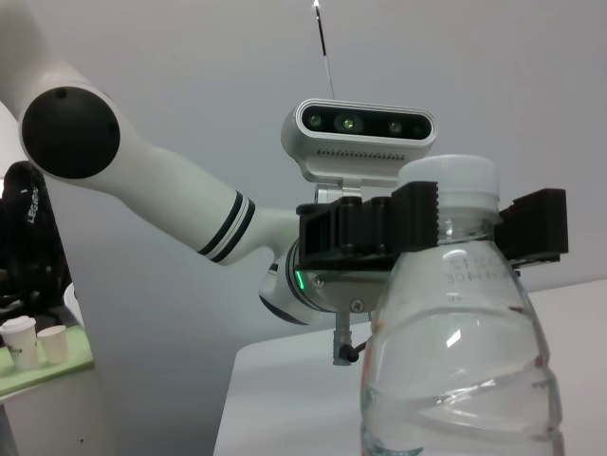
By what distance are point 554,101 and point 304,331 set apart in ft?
1.56

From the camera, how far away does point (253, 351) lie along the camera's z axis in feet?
2.64

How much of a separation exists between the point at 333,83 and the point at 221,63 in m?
0.15

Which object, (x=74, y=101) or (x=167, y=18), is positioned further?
(x=167, y=18)

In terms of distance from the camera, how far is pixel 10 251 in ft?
10.37

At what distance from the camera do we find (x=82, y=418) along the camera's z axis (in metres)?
1.43

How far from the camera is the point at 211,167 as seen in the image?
2.649 ft

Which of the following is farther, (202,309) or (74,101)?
(202,309)

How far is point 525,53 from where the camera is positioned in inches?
30.67

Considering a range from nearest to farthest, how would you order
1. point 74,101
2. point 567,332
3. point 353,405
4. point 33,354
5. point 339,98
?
point 74,101 → point 353,405 → point 567,332 → point 339,98 → point 33,354

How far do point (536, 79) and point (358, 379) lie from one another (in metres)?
0.47

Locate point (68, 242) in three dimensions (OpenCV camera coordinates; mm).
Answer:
(-340, 19, 815)

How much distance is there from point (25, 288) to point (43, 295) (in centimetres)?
10.2

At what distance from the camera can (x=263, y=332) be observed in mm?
853

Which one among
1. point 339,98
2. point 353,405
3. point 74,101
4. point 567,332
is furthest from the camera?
point 339,98

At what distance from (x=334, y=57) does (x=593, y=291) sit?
484 millimetres

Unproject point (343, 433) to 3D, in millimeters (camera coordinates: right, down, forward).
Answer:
(33, 197, 557)

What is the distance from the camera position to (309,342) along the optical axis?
80.0 cm

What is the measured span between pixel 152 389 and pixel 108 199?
290 millimetres

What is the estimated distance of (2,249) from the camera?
317.0 centimetres

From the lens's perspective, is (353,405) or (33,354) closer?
(353,405)

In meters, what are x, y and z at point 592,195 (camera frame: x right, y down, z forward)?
(0.401, -0.049, 0.825)

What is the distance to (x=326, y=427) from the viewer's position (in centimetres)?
57.2
